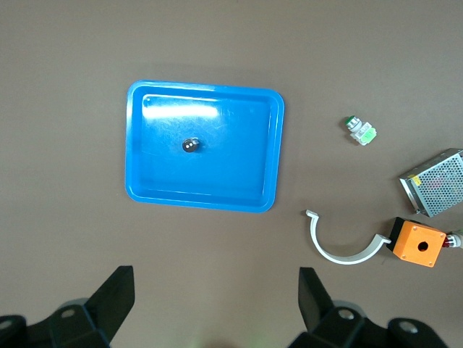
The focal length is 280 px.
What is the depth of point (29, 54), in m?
0.61
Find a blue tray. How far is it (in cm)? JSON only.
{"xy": [203, 144], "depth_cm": 62.9}
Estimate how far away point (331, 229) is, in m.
0.65
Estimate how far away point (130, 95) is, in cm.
59.1
